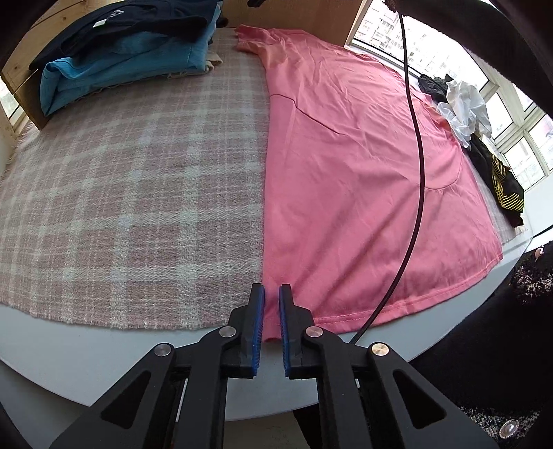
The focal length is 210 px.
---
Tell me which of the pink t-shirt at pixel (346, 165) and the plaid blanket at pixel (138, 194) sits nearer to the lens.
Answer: the plaid blanket
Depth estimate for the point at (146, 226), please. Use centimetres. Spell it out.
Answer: thirteen centimetres
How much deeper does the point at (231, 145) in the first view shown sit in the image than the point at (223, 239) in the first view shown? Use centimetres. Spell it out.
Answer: three centimetres
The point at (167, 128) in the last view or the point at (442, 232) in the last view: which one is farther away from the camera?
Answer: the point at (442, 232) in the last view
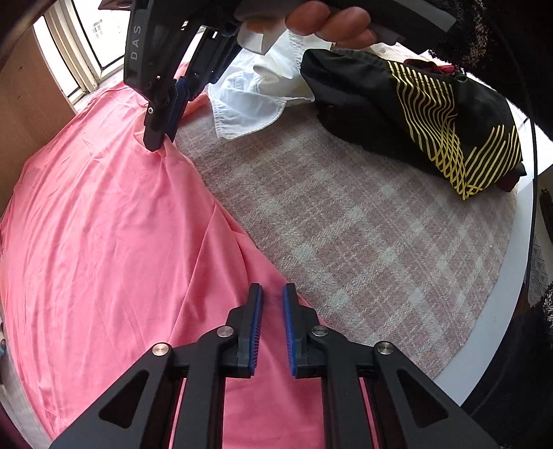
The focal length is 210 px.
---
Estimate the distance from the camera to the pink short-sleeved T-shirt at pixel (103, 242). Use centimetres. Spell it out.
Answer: fourteen centimetres
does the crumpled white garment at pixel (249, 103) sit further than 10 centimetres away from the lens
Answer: yes
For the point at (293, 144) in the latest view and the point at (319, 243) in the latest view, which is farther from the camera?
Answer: the point at (293, 144) in the latest view
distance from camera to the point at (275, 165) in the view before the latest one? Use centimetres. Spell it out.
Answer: seventeen centimetres
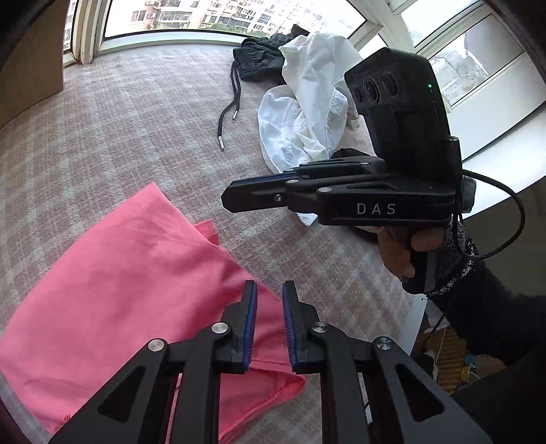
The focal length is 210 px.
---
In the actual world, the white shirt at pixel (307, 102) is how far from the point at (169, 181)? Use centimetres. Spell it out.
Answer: twenty-two centimetres
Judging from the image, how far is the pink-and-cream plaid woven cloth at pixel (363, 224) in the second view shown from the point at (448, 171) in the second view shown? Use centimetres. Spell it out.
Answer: twelve centimetres
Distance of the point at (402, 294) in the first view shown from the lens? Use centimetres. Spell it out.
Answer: fifteen centimetres
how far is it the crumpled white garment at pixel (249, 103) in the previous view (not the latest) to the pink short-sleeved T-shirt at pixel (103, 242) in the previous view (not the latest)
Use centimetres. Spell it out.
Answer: eighteen centimetres
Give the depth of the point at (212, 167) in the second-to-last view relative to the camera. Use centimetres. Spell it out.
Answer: seventeen centimetres
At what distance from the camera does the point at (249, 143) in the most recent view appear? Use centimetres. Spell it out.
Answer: twenty-five centimetres
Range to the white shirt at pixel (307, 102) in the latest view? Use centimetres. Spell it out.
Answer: twenty-six centimetres
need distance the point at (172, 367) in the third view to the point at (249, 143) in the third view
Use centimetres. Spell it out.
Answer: twenty-five centimetres
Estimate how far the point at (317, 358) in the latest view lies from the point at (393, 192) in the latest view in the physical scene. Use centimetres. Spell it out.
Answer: seven centimetres
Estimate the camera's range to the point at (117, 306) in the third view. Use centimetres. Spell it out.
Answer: twelve centimetres
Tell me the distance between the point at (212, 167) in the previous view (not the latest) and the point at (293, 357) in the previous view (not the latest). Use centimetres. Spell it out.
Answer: fifteen centimetres
